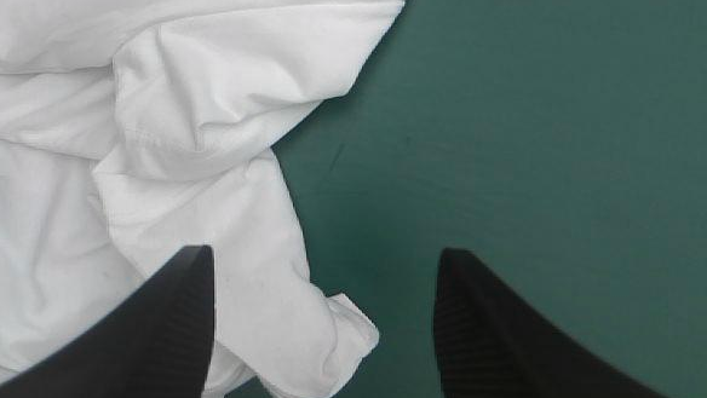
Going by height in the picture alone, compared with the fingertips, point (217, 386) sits lower.
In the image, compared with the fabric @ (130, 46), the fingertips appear lower.
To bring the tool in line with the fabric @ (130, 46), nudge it left.
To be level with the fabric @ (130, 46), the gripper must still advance 0.190 metres.
